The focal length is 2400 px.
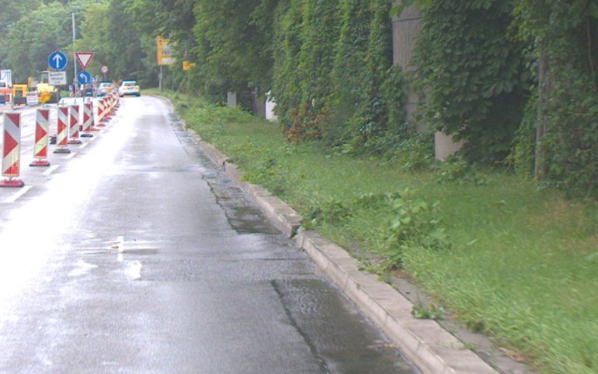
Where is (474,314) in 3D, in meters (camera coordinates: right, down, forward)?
(1.07, 0.77, 14.70)

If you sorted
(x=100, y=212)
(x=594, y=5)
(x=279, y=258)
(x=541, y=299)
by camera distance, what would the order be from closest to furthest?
(x=541, y=299) → (x=279, y=258) → (x=594, y=5) → (x=100, y=212)

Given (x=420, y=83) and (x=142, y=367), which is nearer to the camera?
(x=142, y=367)

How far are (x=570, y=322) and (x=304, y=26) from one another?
180 ft

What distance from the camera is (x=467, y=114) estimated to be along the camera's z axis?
36.3 m

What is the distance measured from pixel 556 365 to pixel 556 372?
8.6 inches

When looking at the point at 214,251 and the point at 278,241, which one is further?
the point at 278,241

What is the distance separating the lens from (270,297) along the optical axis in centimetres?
1794

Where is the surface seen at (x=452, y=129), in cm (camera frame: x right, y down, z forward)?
(264, -99, 4160)

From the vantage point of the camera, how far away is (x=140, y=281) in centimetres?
1953

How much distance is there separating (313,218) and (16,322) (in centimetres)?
1105

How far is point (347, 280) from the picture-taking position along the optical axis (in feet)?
64.6

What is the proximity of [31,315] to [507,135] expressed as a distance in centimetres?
1970

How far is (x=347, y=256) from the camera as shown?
2088 centimetres

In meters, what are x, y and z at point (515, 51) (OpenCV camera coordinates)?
(3.16, -1.96, 35.19)

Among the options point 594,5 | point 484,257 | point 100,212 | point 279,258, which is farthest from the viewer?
point 100,212

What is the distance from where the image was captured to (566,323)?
1260cm

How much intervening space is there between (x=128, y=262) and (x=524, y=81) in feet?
46.6

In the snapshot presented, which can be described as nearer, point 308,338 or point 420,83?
point 308,338

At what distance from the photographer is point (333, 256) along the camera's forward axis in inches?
873

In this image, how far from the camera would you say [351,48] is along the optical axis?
55.3 metres

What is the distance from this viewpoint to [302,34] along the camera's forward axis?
2654 inches

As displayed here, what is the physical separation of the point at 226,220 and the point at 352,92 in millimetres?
21579
